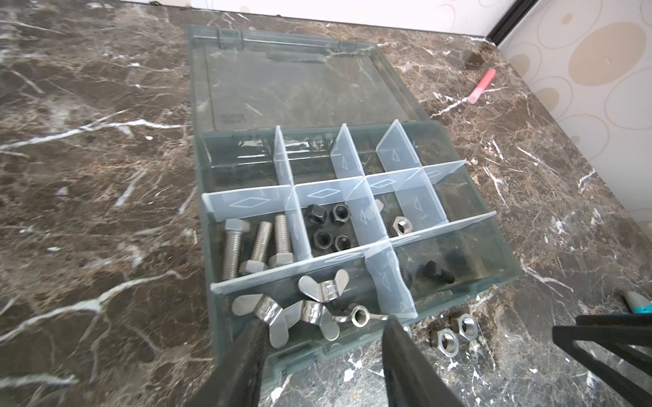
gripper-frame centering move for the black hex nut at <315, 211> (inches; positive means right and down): [-0.2, 1.0]
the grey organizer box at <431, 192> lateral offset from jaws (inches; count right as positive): 4.6
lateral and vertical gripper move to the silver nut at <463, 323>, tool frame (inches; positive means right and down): [6.1, 5.3]
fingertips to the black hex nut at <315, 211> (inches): 5.9
